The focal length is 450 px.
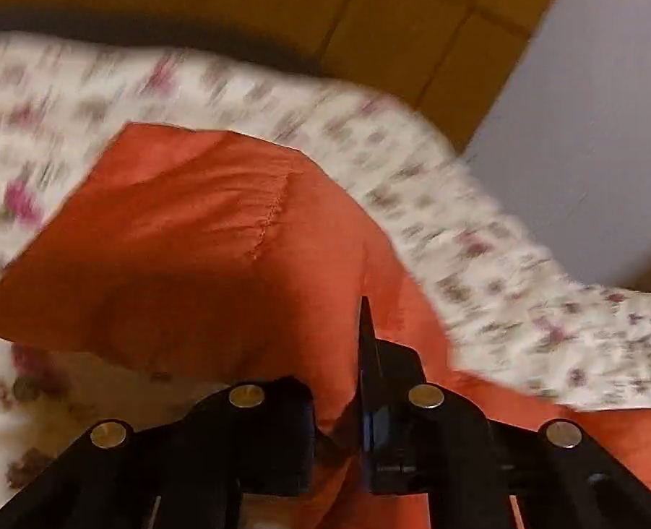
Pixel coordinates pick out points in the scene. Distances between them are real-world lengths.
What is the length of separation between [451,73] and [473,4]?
0.746 feet

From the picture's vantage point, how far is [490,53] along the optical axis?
1.202m

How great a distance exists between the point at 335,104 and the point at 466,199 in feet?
0.542

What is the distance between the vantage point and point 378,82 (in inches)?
42.15

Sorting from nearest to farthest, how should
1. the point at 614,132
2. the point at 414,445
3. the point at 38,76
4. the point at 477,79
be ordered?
the point at 414,445 < the point at 38,76 < the point at 614,132 < the point at 477,79

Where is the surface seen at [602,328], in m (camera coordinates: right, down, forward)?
(0.255, 0.068, 0.355)

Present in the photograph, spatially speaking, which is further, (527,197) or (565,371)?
(527,197)

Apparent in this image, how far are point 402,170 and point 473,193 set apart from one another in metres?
0.089

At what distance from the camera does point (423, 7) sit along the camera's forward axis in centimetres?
94.0

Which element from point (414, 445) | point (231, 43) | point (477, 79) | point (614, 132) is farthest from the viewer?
point (477, 79)

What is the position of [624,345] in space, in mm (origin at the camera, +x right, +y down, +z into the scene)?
(282, 88, 353)

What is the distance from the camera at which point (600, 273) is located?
1225 millimetres

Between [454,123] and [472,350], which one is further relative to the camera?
[454,123]

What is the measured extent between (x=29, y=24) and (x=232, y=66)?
26.2cm

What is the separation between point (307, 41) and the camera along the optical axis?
0.863m

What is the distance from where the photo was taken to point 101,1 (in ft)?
1.871

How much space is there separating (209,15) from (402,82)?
0.590 meters

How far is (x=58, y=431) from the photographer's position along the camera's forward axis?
149 millimetres

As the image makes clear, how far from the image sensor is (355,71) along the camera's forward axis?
1000 millimetres

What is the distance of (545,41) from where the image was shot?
4.014ft

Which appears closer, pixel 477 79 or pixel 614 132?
pixel 614 132

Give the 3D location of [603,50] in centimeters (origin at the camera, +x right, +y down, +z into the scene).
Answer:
(87.3, -63.4, 107.3)

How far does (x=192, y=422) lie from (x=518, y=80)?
1.583m
